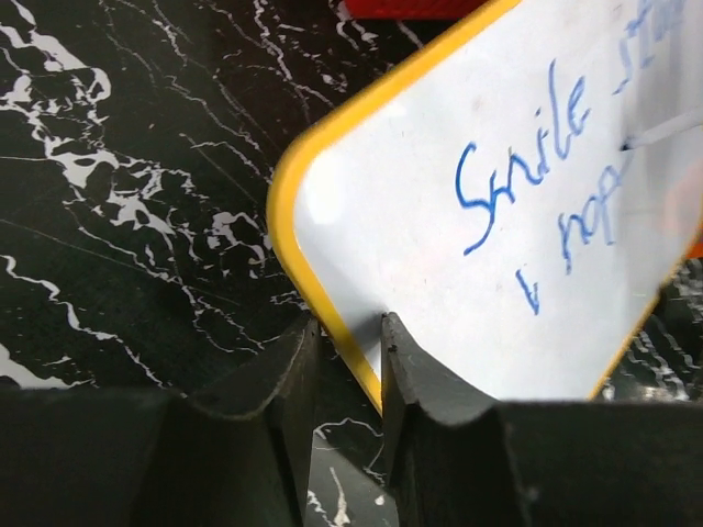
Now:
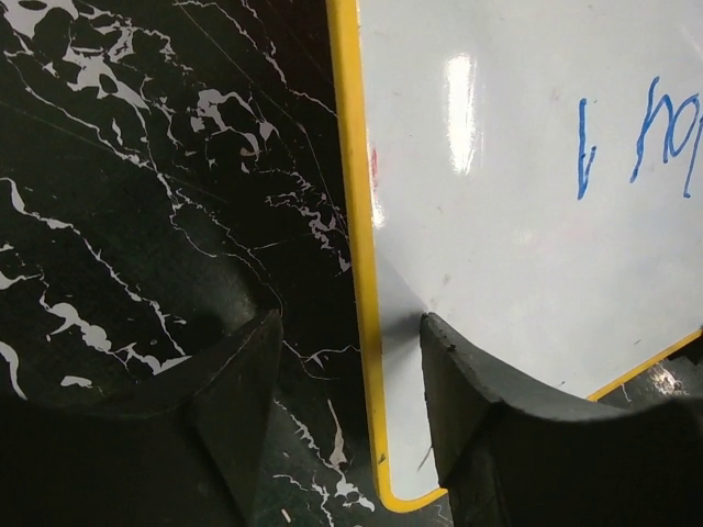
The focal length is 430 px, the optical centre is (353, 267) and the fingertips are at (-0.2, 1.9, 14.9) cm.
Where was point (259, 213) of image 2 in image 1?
[266, 311]
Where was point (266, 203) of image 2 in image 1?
[271, 302]
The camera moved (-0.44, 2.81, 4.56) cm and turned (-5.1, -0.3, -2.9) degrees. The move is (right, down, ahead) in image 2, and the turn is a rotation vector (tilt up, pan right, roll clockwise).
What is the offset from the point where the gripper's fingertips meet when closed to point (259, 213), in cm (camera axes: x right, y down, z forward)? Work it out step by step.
Same point in image 1: (266, 311)
Lens distortion: small
Corrected for the turn = (266, 311) rotated by (5.1, 0.3, 2.9) degrees = (268, 268)
Parallax in y = 268 - 213 = 55 px
Pixels from centre = 268 - 267 = 1 px
Depth = (focal length * move down - pixels from centre * move ahead) / parallax = (430 * 2.81 - 1 * 4.56) / 55 = (1208.3 - 4.56) / 55 = 1203.74 / 55 = 21.9 cm
Right of the camera = (x - centre x) * depth / focal length = (259 - 353) * 21.9 / 430 = -4.8 cm
Down from the camera = (y - centre y) * depth / focal length = (213 - 267) * 21.9 / 430 = -2.8 cm
From the fingertips = (right, down, depth) - fingertips = (-4.8, -2.8, 21.9) - (-0.2, 1.9, 14.9) = (-4.6, -4.7, 7.0) cm
Between the fingers? no
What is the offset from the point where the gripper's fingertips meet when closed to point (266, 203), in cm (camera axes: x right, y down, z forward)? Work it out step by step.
Same point in image 1: (271, 302)
Lens distortion: small
Corrected for the turn = (271, 302) rotated by (5.1, 0.3, 2.9) degrees = (273, 260)
Parallax in y = 260 - 203 = 57 px
Pixels from centre = 260 - 267 = -7 px
Depth = (focal length * move down - pixels from centre * move ahead) / parallax = (430 * 2.81 - (-7) * 4.56) / 57 = (1208.3 - (-31.92)) / 57 = 1240.22 / 57 = 21.8 cm
Right of the camera = (x - centre x) * depth / focal length = (266 - 353) * 21.8 / 430 = -4.4 cm
Down from the camera = (y - centre y) * depth / focal length = (203 - 267) * 21.8 / 430 = -3.2 cm
From the fingertips = (right, down, depth) - fingertips = (-4.4, -3.2, 21.8) - (-0.2, 1.9, 14.9) = (-4.2, -5.1, 6.9) cm
Between the fingers? no
